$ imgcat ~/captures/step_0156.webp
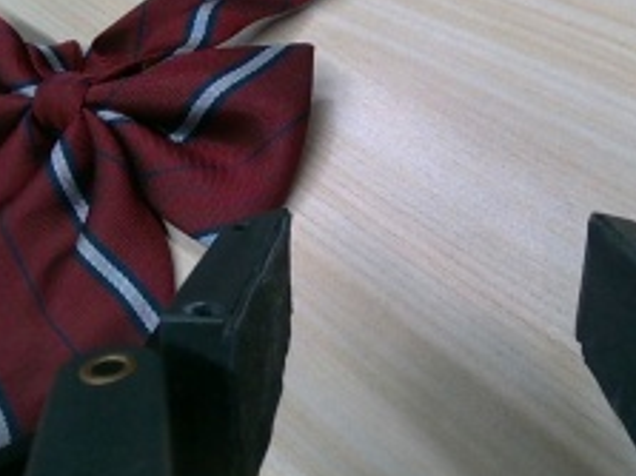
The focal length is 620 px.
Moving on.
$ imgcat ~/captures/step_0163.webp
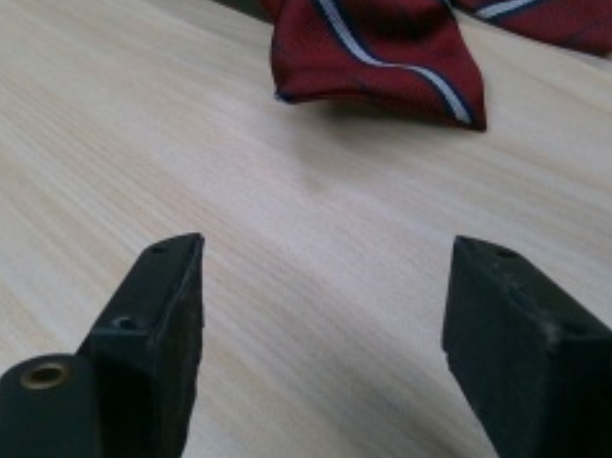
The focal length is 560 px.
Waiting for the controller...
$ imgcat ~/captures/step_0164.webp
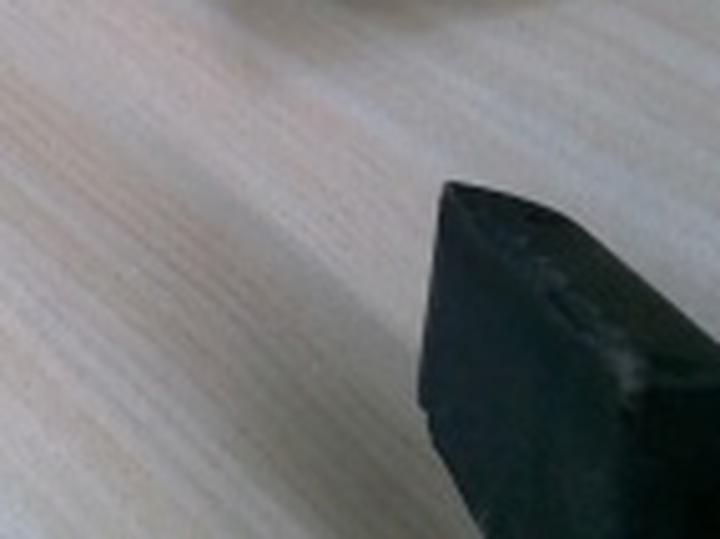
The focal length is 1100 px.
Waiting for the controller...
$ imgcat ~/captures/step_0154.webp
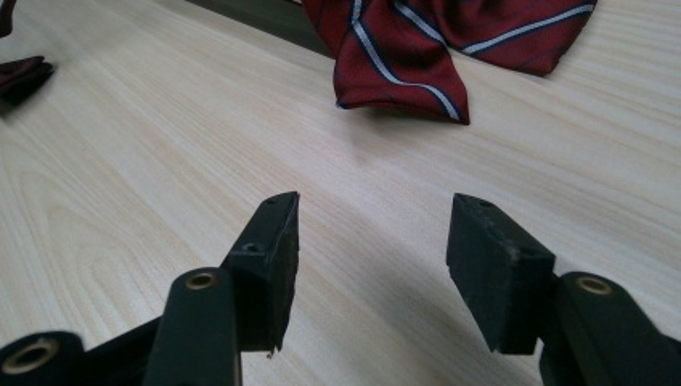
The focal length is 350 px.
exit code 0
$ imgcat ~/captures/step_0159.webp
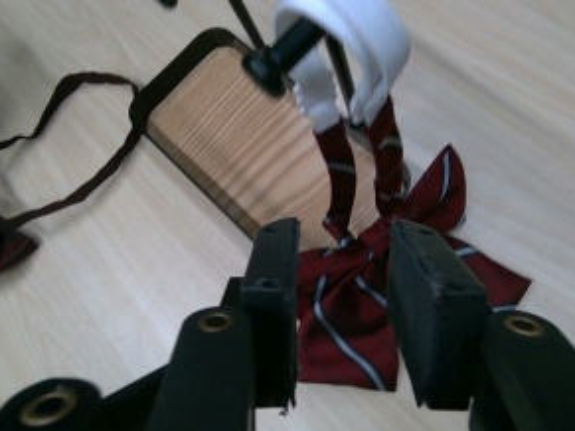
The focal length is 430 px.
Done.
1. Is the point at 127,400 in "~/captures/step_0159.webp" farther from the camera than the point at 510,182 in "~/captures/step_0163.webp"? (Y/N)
N.
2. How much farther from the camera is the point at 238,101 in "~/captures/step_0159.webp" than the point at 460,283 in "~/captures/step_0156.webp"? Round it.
19 centimeters.
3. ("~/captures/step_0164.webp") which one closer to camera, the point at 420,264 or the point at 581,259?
The point at 581,259.
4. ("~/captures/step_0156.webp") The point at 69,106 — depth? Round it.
Roughly 16 centimeters.
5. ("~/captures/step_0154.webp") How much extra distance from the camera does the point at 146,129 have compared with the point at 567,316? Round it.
Roughly 14 centimeters.
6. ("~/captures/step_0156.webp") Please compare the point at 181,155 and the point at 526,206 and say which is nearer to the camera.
The point at 526,206.
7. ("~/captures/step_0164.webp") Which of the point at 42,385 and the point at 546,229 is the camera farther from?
The point at 42,385.
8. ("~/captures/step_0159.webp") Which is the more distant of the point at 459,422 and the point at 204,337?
The point at 459,422.
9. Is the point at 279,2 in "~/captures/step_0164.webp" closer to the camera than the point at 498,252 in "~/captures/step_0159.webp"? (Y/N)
Y.
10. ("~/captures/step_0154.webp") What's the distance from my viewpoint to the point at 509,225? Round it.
Roughly 8 centimeters.
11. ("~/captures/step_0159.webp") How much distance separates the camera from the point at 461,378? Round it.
Roughly 7 centimeters.
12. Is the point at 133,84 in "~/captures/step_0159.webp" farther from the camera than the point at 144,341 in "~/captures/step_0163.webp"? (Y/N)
Y.
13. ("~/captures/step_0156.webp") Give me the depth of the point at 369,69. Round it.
Roughly 16 centimeters.
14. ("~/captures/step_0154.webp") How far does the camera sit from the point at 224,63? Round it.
Roughly 22 centimeters.
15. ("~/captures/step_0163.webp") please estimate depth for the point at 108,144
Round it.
Roughly 18 centimeters.
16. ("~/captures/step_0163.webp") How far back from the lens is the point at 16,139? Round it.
Roughly 19 centimeters.
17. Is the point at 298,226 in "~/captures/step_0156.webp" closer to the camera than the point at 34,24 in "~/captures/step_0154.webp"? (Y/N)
Y.
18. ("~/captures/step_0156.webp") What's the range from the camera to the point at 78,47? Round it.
Roughly 19 centimeters.
